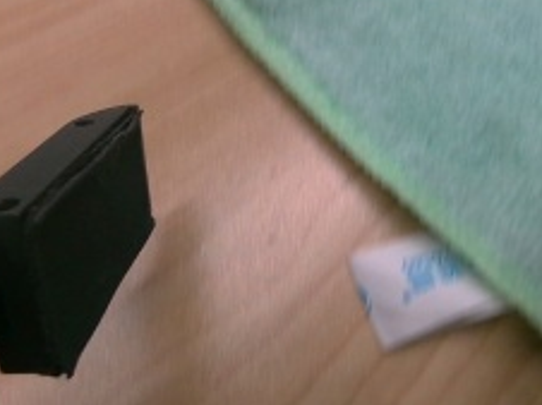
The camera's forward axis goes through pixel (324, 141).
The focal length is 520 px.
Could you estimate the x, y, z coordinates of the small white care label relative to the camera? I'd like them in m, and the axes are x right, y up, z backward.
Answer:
(0.021, -0.033, -0.113)
